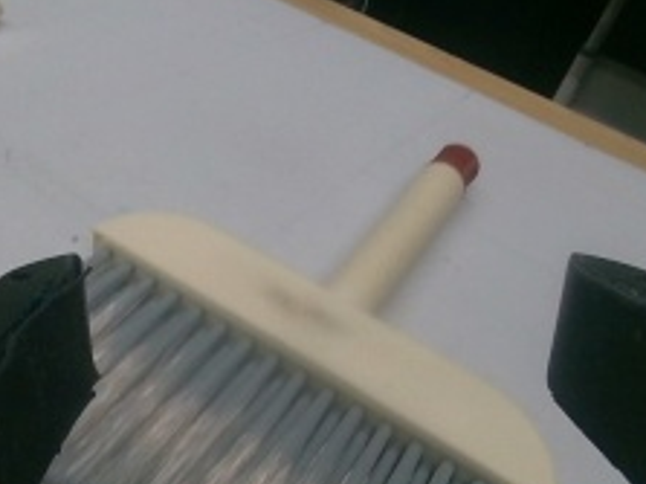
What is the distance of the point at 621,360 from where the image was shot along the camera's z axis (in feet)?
0.28

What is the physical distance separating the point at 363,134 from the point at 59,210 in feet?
0.56

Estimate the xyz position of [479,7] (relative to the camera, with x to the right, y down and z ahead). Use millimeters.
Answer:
(427, -646, 1806)

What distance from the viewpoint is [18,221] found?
0.752ft

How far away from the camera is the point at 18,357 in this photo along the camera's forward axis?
7.1 centimetres

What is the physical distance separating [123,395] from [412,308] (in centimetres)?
12.1

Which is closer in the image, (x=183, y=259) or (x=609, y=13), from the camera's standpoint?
(x=183, y=259)

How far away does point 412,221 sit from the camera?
26.2 cm

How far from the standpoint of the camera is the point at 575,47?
1618 mm

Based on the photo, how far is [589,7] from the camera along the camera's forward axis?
156.5 centimetres

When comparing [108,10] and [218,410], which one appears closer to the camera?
[218,410]

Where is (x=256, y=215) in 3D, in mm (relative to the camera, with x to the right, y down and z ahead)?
(-29, -11, 270)

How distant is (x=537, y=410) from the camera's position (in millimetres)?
226

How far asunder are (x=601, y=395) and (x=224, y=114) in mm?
271

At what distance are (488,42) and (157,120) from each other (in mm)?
1670

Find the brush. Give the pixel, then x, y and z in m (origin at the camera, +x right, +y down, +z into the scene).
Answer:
(325,346), at (0.001, 0.031, 0.188)

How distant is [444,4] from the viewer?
188.7cm
